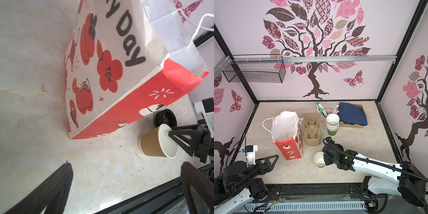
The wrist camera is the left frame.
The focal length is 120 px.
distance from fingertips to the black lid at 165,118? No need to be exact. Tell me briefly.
It's 43 cm.
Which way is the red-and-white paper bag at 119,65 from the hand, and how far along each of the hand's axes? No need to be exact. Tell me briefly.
1 cm to the left, 7 cm up and 5 cm forward in the gripper frame.
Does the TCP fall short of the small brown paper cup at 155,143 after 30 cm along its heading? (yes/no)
no
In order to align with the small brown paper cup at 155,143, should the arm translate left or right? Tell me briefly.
My answer: right.
